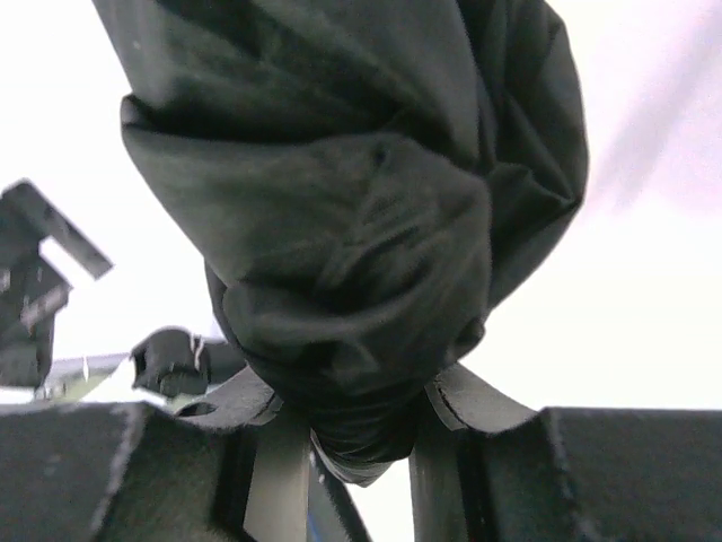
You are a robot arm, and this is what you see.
**How far back from the lens is the fabric @ (351,203)?**
69 mm.

**Okay, point (589,67) versus point (278,255): which one's closer to the camera?**
Point (278,255).

**Tell me which of point (50,148) and point (630,264) sits nearer to the lens.**
Pretty sure it's point (630,264).

**Who's closer to the camera, point (697,67) or point (284,128)?**
I'd say point (284,128).

**i need the depth for point (652,385)**
The camera is 200 mm from point (652,385).

**Give me the direct distance from the fabric @ (351,203) to point (589,67).**
It comes to 214 mm.

